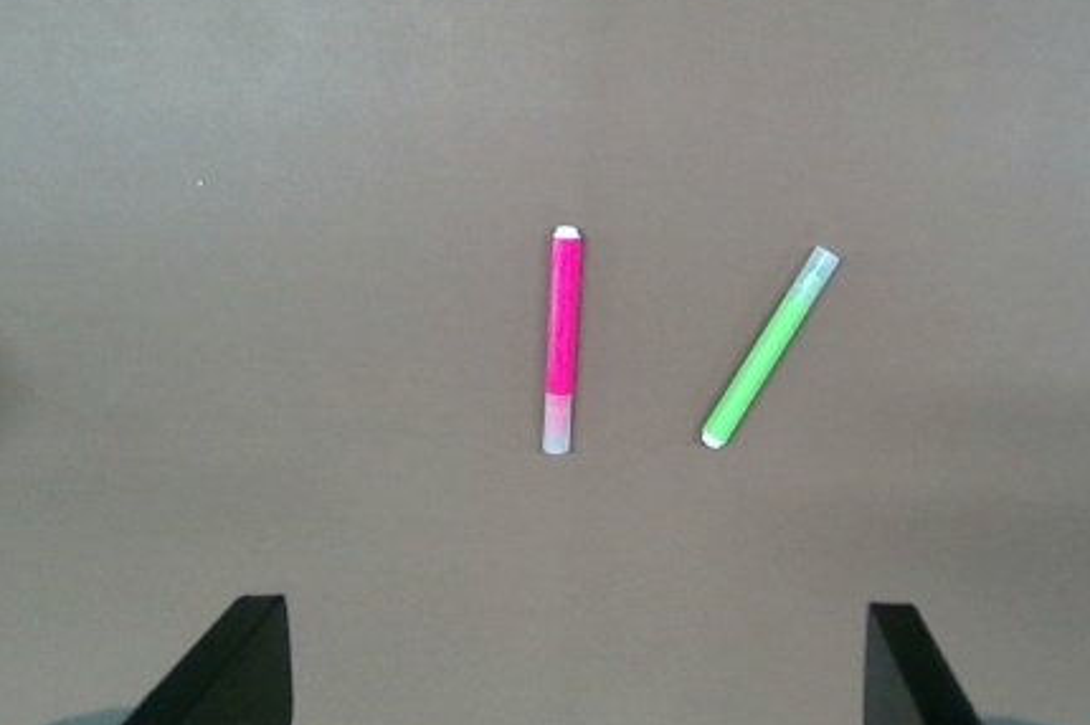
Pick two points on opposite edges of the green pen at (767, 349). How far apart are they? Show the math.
Actual span: about 13.1 cm
Opposite edges: (710, 444), (827, 252)
Apparent span = sqrt((827 - 710)^2 + (444 - 252)^2) = 225 px
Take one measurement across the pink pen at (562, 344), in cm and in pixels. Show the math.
Actual span: about 13.2 cm
Opposite edges: (558, 453), (568, 227)
Apparent span = sqrt((568 - 558)^2 + (453 - 227)^2) = 226 px
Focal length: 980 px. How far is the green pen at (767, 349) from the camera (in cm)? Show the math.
Depth = focal length * actual span / apparent span = 980 * 13.1 / 225 = 57.1 cm
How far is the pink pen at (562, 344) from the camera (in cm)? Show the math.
Depth = focal length * actual span / apparent span = 980 * 13.2 / 226 = 57.2 cm
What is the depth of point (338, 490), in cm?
59.0
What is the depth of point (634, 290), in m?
0.574
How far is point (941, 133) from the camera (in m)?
0.560
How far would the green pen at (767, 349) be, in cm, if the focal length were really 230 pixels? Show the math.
Depth = focal length * actual span / apparent span = 230 * 13.1 / 225 = 13.4 cm
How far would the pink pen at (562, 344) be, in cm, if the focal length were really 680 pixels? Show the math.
Depth = focal length * actual span / apparent span = 680 * 13.2 / 226 = 39.7 cm
